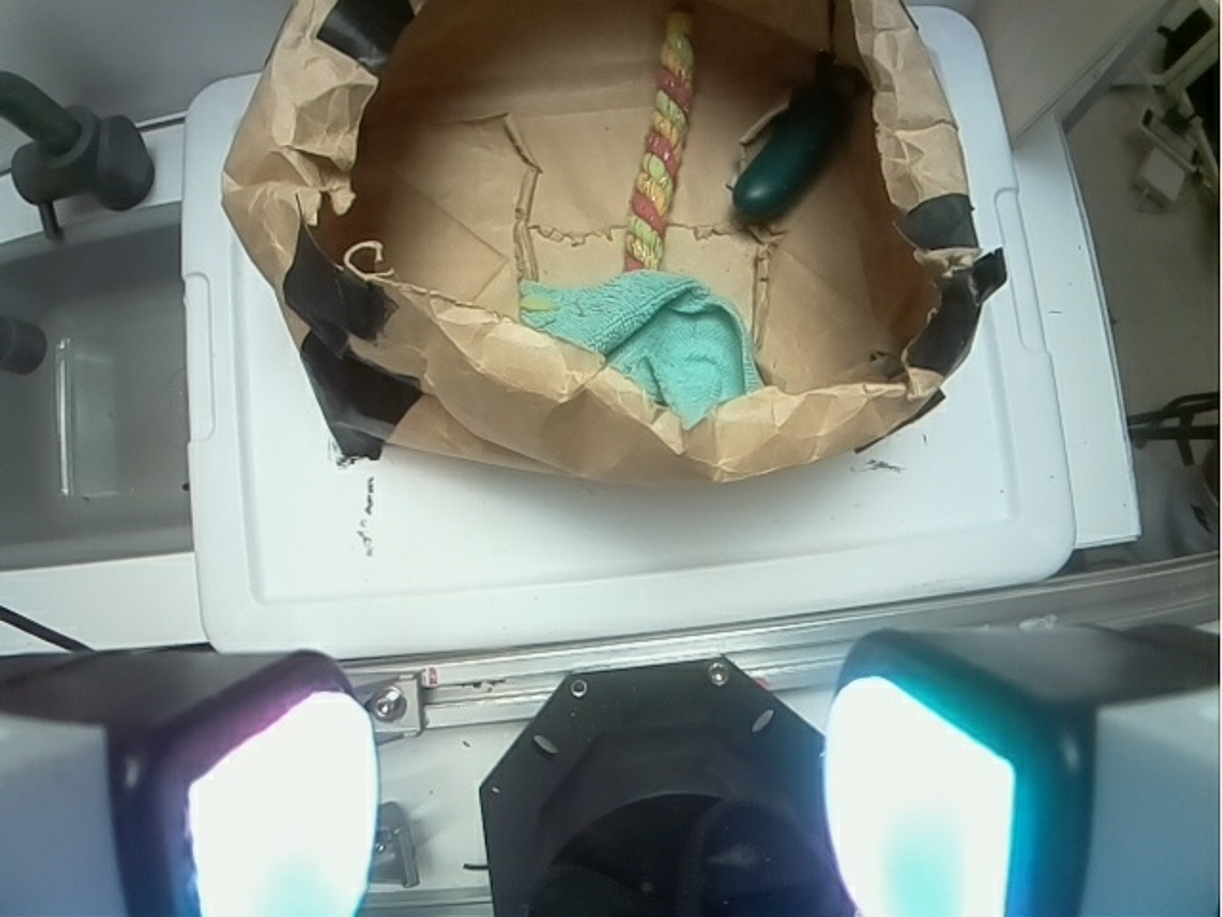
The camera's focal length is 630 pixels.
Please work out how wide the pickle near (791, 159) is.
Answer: 1.3 inches
